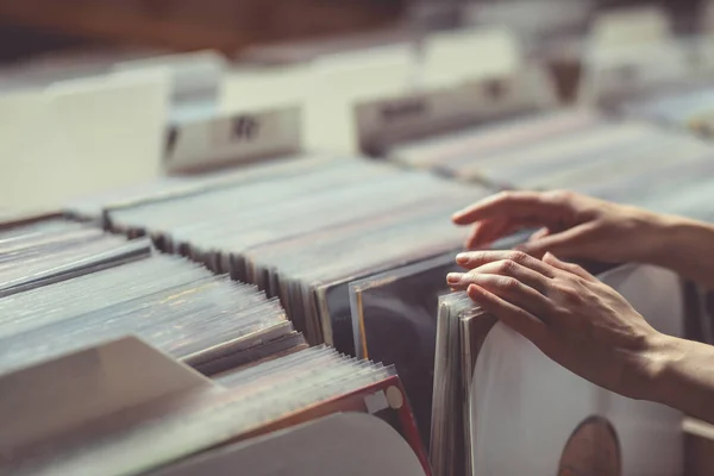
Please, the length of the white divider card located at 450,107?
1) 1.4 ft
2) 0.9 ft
2) 0.9 ft
